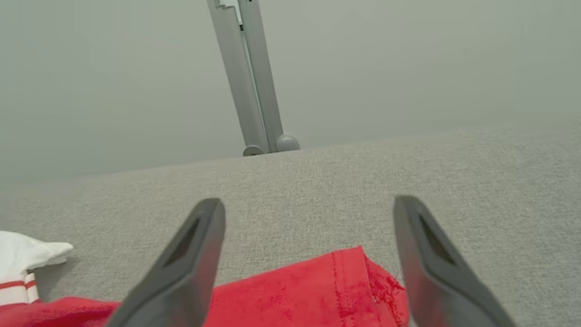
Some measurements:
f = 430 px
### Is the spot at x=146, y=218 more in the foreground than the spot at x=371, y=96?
yes

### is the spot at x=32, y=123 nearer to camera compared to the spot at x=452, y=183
no

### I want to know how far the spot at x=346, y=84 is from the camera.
I'd say 0.708 m.

